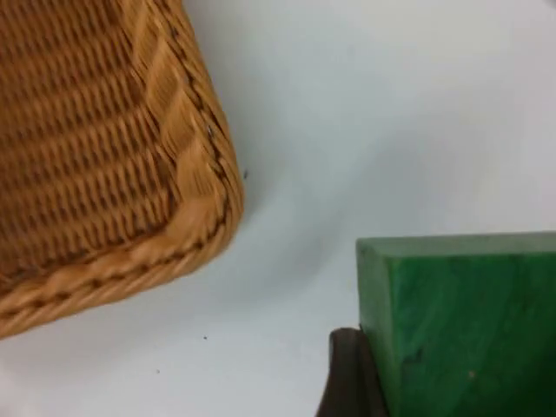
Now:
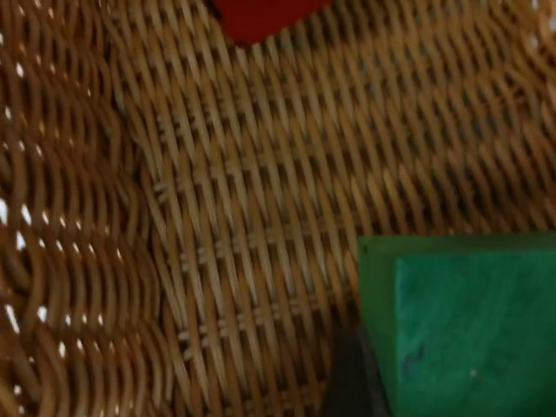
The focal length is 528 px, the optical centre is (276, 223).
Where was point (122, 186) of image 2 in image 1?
out of view
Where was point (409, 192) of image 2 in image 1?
[47, 74]
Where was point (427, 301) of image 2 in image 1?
moved
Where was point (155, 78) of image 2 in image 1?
out of view
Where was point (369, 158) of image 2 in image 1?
[26, 56]
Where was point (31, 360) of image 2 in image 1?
out of view
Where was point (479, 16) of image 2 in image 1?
out of view
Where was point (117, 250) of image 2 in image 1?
out of view
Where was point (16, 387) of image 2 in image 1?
out of view
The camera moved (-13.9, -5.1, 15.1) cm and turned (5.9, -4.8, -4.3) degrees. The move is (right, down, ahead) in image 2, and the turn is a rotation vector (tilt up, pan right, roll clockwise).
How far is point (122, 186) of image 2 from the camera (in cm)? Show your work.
Match in image 1: out of view, so can't triangulate
Estimated depth ≈ 16.1 cm
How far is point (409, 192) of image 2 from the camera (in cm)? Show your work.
Match in image 1: (47, 74)
Lens distortion: small
Without the rotation = (47, 74) rotated by (-5.9, 4.8, 4.3) degrees = (112, 121)
Shift in x = 112 − 409 = -297 px
Pixels from centre = 112 − 276 = -164 px
Depth = (focal length × move right − pixels from centre × move ahead) / shift = (528 × (-13.9) − (-164) × 15.1) / (-297) = (-7339.2 − (-2476.4)) / (-297) = -4862.8 / (-297) = 16.4 cm
